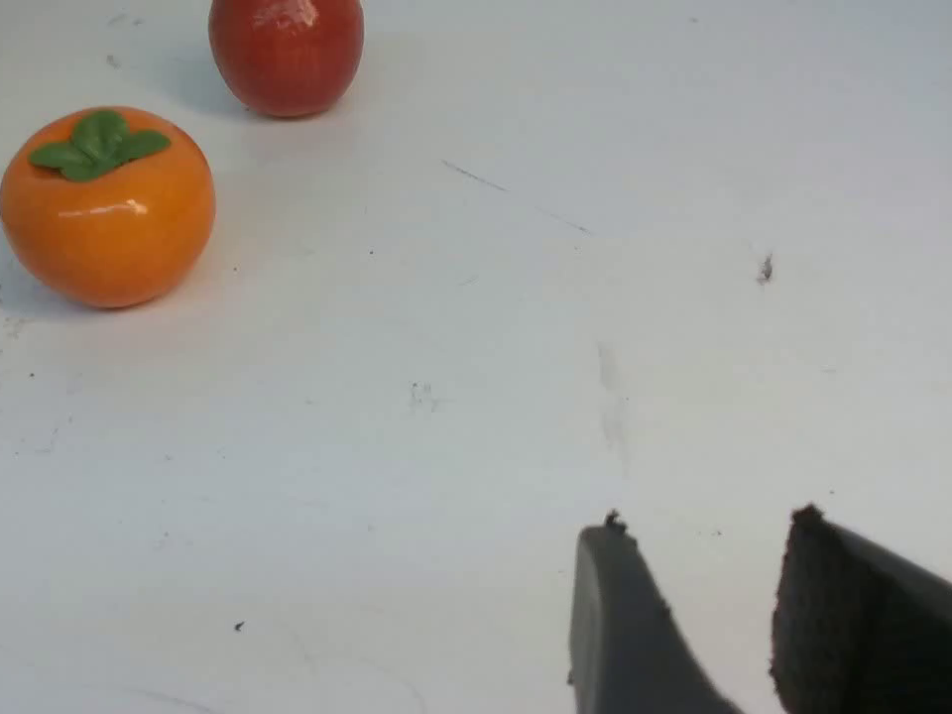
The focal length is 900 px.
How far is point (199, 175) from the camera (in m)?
0.35
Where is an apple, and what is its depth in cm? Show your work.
Location: (285, 43)
Edges: (214, 58), (360, 58)
Span in the image = 360 - 214 = 146 px
Actual span: about 7.3 cm
Distance = focal length * actual span / span in the image = 900 * 7.3 / 146 = 45.0 cm
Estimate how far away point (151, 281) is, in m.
0.34
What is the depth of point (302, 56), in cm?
43.4
